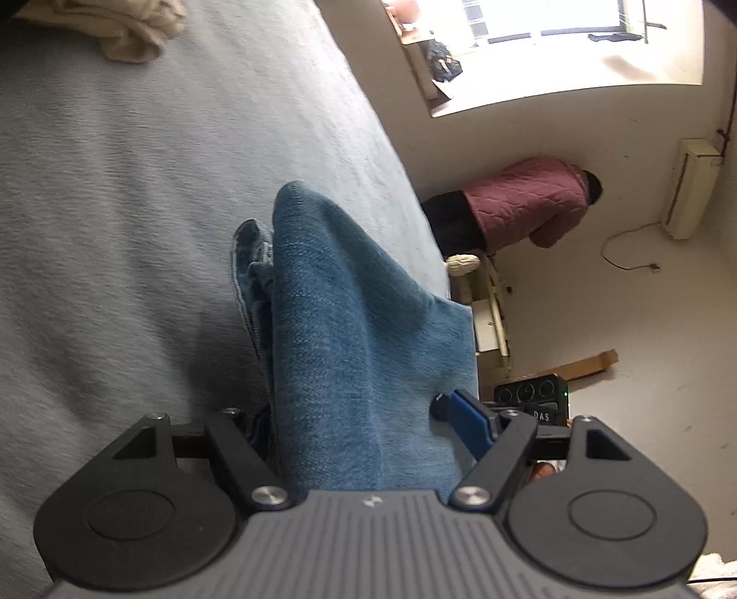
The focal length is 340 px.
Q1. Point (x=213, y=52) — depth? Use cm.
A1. 16.7

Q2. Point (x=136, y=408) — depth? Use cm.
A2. 9.8

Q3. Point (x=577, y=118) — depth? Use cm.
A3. 133.1

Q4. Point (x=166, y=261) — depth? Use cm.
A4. 12.5

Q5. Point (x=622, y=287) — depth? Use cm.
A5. 180.7

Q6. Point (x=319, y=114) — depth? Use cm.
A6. 33.7

